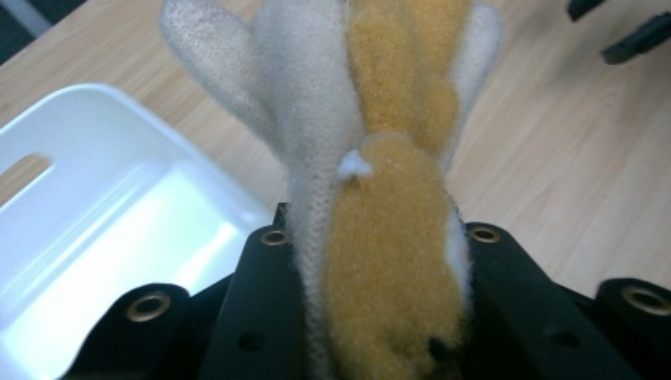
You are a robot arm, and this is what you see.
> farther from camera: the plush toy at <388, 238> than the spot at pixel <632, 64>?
no
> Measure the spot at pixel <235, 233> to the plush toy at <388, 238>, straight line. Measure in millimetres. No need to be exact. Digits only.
230
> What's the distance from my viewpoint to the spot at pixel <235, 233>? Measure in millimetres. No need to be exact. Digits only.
276
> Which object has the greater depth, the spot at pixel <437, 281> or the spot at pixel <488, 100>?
spot at pixel <488, 100>
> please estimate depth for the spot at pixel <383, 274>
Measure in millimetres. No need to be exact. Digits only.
65
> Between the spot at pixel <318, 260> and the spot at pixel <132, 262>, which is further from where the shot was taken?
spot at pixel <132, 262>
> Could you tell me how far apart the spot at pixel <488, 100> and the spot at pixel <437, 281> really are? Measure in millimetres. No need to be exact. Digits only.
294
